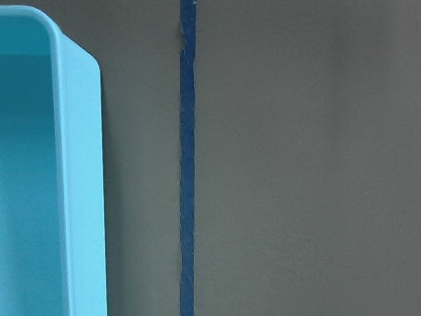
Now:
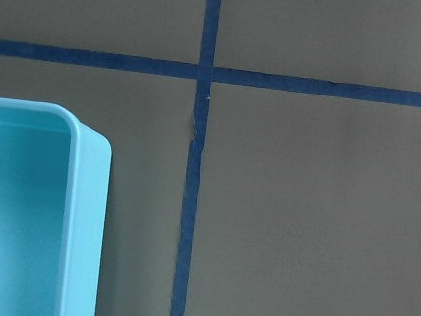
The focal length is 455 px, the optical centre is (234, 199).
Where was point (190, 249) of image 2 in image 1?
[193, 166]
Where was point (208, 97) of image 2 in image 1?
[194, 2]
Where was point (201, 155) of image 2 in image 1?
[193, 65]
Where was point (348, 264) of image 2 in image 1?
[356, 166]
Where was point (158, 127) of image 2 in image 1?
[146, 40]
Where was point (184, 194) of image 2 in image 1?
[180, 109]
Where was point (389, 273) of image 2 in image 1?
[398, 171]
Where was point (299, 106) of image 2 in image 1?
[292, 2]
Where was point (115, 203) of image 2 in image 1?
[111, 125]
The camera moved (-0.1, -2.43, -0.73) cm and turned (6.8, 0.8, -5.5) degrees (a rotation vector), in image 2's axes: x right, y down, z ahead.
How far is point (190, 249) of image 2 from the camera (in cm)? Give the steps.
Match in image 1: (193, 166)
Lens distortion: small
Corrected for the turn = (193, 166) rotated by (-6.8, -0.8, 5.5) degrees = (187, 216)
Shift in y = 216 − 249 = -33 px
Pixels from centre = 216 − 199 = 17 px
Depth = (focal length × move down − pixels from centre × move ahead) / shift = (455 × (-2.43) − 17 × (-0.73)) / (-33) = (-1105.65 − (-12.41)) / (-33) = -1093.24 / (-33) = 33.1 cm
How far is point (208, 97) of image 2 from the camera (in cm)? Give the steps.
Match in image 1: (194, 2)
Lens distortion: small
Corrected for the turn = (194, 2) rotated by (-6.8, -0.8, 5.5) degrees = (205, 60)
Shift in y = 60 − 97 = -37 px
Pixels from centre = 60 − 199 = -139 px
Depth = (focal length × move down − pixels from centre × move ahead) / shift = (455 × (-2.43) − (-139) × (-0.73)) / (-37) = (-1105.65 − 101.47) / (-37) = -1207.12 / (-37) = 32.6 cm
